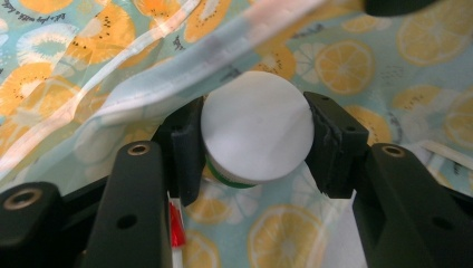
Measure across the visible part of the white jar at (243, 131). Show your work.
Real span ≈ 4.0 cm
Edge pixels: (205, 144), (310, 109)
Span in pixels = √((310 - 205)² + (144 - 109)²) = 111 px
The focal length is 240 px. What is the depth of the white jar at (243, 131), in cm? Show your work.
Distance from the camera = focal length × real span / span in pixels = 240 × 4.0 / 111 = 8.6 cm
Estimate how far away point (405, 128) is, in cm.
19.2
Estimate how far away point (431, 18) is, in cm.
17.6
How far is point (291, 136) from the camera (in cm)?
8.3
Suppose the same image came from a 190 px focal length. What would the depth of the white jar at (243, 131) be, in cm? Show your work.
Distance from the camera = focal length × real span / span in pixels = 190 × 4.0 / 111 = 6.8 cm
